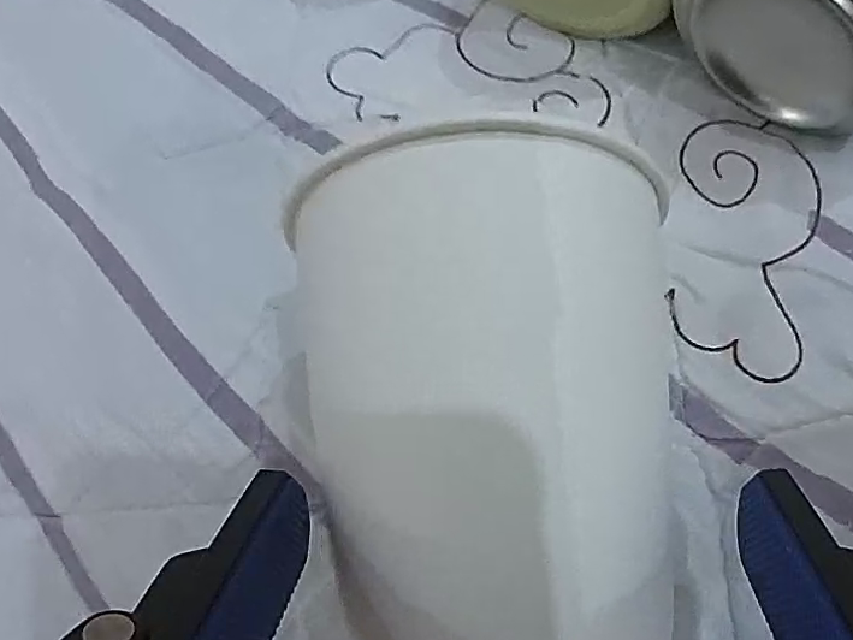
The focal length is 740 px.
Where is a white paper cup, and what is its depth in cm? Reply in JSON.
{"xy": [484, 270], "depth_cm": 10.7}
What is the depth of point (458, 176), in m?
0.109
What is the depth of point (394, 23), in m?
0.222
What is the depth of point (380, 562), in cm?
10.4
